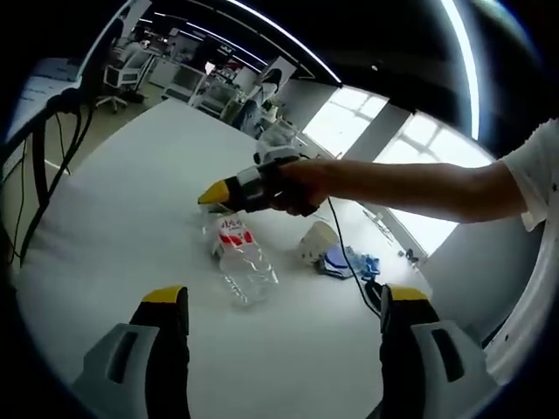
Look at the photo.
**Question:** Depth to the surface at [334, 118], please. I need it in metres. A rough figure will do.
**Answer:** 3.78 metres

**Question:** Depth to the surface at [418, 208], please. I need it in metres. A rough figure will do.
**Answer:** 0.24 metres

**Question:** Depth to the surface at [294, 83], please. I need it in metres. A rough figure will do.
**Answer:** 5.43 metres

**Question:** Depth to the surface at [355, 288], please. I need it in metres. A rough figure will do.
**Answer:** 0.42 metres

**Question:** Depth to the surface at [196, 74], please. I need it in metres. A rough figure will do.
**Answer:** 1.68 metres

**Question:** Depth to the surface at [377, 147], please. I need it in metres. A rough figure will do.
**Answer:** 2.76 metres

